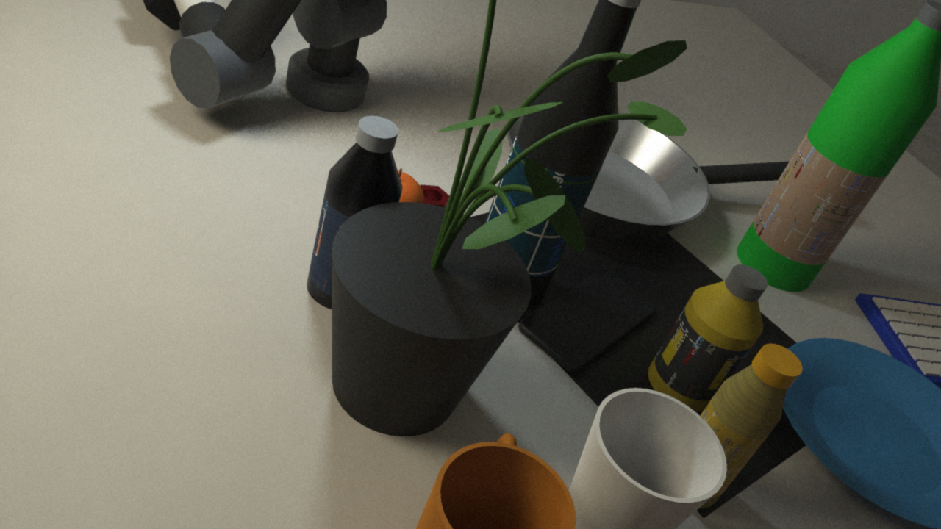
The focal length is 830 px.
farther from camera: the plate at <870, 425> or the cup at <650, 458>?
plate
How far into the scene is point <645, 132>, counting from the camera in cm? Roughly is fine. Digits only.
102
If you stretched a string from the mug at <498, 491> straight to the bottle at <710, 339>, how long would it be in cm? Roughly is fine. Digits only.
25
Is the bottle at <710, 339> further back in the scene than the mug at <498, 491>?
Yes.
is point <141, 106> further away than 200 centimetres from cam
No.
